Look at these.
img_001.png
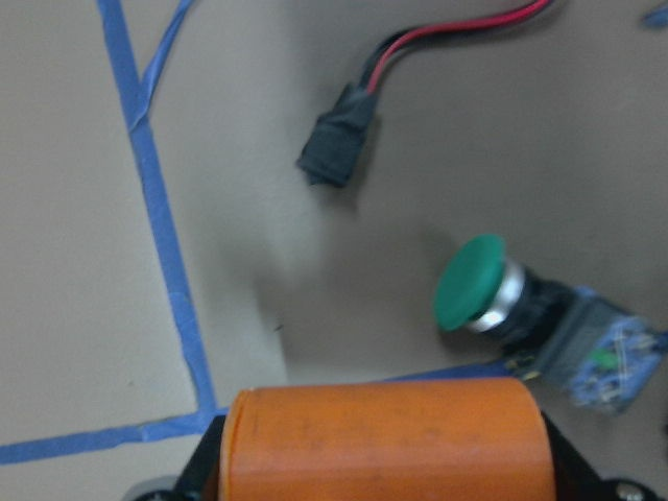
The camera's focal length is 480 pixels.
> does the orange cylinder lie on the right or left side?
right
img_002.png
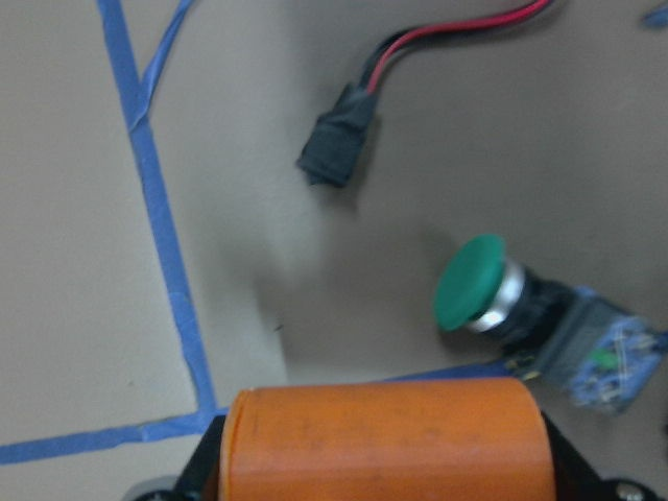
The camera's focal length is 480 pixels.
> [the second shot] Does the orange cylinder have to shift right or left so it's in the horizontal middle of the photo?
left
